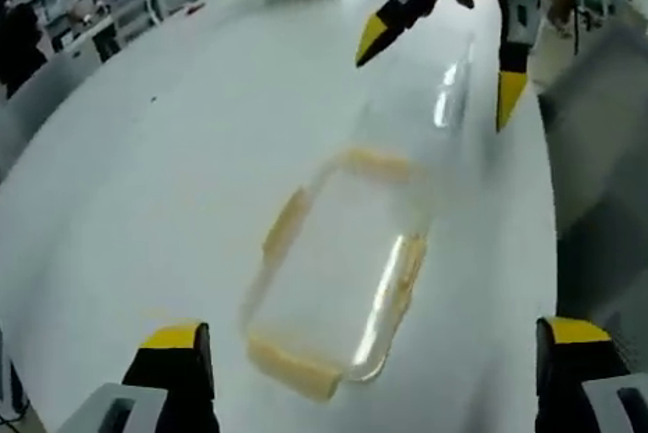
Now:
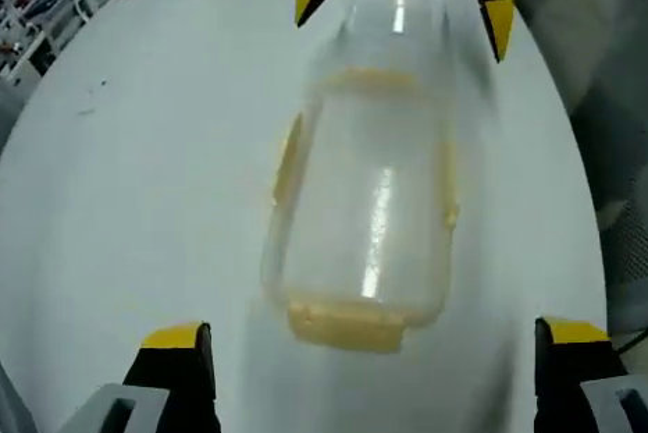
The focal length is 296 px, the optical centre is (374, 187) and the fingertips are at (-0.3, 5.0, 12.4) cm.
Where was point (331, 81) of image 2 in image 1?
[341, 157]
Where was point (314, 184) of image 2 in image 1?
[301, 247]
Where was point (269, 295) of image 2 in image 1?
[240, 329]
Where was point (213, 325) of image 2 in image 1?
[210, 325]
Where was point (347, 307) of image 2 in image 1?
[300, 353]
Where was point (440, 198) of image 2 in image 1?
[401, 282]
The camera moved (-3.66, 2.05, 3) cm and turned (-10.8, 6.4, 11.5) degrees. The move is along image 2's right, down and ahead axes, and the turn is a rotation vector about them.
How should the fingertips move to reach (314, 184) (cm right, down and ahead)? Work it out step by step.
Match in image 1: (301, 247)
Lens distortion: small
Without the rotation = (301, 247) rotated by (10.8, -6.4, -11.5) degrees = (275, 208)
Shift in x = 275 - 314 = -39 px
Pixels from centre = 275 - 374 = -99 px
Depth = (focal length * move right - pixels from centre * move ahead) / shift = (296 * (-3.66) - (-99) * 3) / (-39) = (-1083.36 - (-297)) / (-39) = -786.36 / (-39) = 20.2 cm
Right of the camera = (x - centre x) * depth / focal length = (314 - 374) * 20.2 / 296 = -4.1 cm
Down from the camera = (y - centre y) * depth / focal length = (184 - 187) * 20.2 / 296 = -0.2 cm
From the fingertips = (right, down, depth) - fingertips = (-4.1, -0.2, 20.2) - (-0.3, 5.0, 12.4) = (-3.8, -5.2, 7.8) cm
Between the fingers? no
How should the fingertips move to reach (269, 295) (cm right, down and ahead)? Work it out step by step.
Match in image 1: (240, 329)
Lens distortion: too large to triangulate
Estimated depth ~ 16.6 cm
Right of the camera ~ -6.5 cm
Down from the camera ~ 6.7 cm
From the fingertips = (right, down, depth) - fingertips = (-6.5, 6.7, 16.6) - (-0.3, 5.0, 12.4) = (-6.2, 1.7, 4.2) cm
Between the fingers? no
